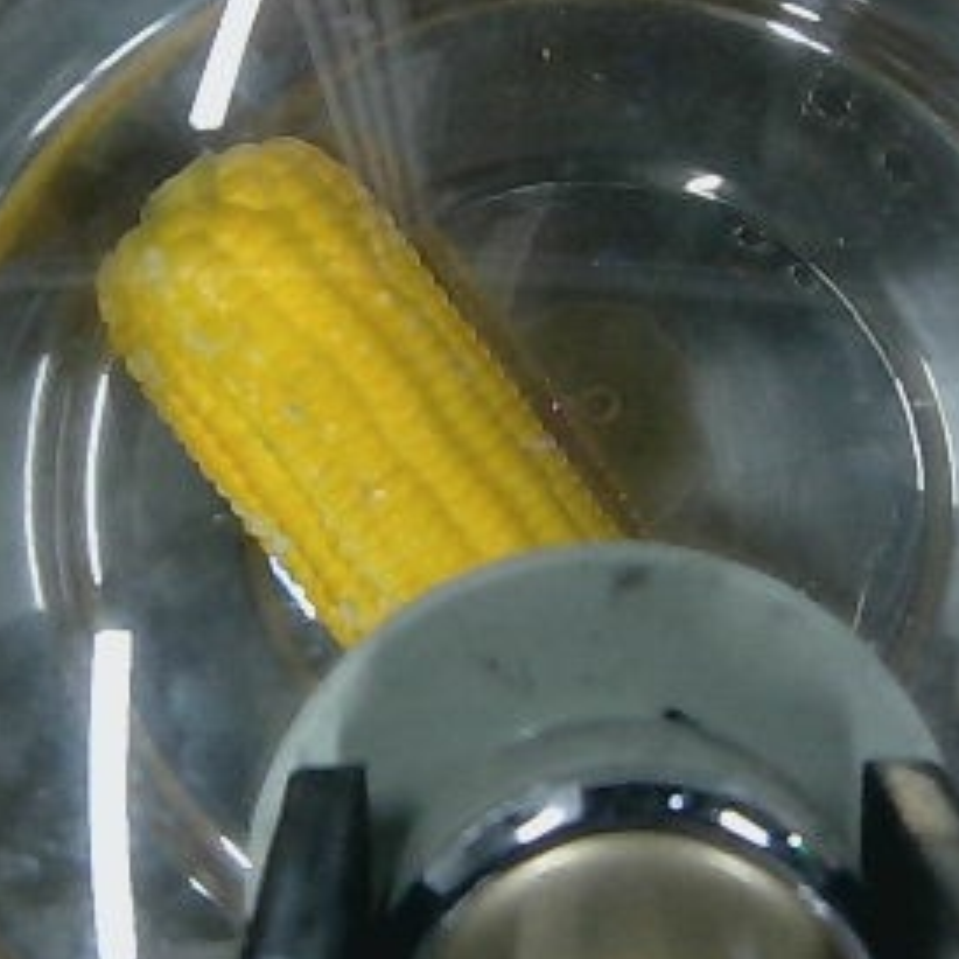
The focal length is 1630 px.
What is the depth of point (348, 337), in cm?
25.5
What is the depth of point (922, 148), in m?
0.252
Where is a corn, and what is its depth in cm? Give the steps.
Location: (271, 309)
Endpoints: (217, 489), (452, 313)
Apparent span = √((452 − 217)² + (489 − 313)²) = 294 px
Physical span ≈ 4.7 cm
Distance = focal length × physical span / apparent span = 1630 × 4.7 / 294 = 26.1 cm
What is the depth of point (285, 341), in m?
0.254
